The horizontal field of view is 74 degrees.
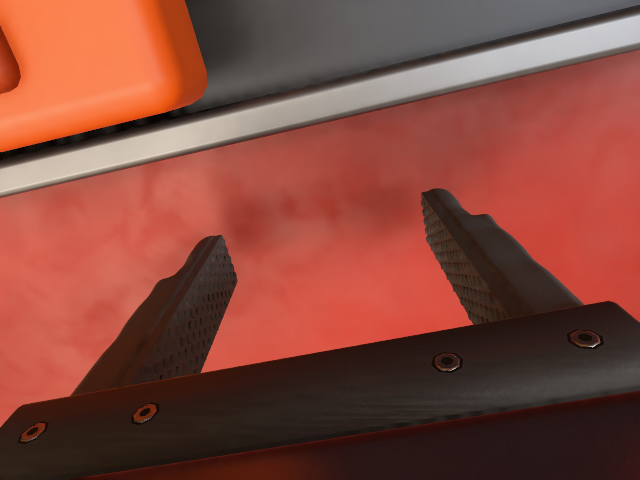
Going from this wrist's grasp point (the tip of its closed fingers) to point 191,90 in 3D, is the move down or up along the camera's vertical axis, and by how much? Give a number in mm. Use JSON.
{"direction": "up", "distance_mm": 40}

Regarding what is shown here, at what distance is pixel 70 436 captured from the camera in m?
0.070

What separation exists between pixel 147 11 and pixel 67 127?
0.118ft

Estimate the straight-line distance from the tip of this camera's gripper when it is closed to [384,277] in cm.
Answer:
5.0

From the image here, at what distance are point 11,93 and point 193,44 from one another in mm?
47

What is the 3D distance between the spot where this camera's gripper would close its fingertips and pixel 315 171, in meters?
0.034

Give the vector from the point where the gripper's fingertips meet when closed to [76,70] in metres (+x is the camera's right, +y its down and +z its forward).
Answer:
(-0.060, -0.039, -0.085)

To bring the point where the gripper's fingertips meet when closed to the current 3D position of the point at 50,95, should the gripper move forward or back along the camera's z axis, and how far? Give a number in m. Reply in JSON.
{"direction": "back", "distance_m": 0.083}

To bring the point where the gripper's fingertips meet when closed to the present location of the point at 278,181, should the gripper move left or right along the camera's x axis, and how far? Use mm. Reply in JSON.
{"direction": "left", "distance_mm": 22}

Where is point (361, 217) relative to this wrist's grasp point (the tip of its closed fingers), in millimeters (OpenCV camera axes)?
(18, -10, 21)

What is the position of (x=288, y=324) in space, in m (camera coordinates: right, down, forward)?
(-0.017, 0.046, 0.231)

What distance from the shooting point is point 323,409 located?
2.49 inches

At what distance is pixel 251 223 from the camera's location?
0.685 feet

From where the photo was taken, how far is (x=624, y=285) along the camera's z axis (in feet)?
0.718

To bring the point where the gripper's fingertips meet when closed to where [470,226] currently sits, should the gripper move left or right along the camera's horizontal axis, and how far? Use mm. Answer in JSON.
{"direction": "right", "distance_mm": 45}

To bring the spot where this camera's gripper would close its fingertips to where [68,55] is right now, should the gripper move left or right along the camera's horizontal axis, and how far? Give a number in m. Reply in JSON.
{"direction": "left", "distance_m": 0.061}

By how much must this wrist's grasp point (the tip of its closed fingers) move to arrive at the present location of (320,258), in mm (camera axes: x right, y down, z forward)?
(-2, 10, 30)

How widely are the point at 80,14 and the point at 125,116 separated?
0.077 feet

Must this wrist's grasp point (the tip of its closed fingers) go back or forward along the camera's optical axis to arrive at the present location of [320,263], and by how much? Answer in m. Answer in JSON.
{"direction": "forward", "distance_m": 0.031}

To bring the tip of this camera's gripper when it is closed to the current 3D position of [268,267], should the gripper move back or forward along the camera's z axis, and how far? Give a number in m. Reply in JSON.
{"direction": "forward", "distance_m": 0.032}
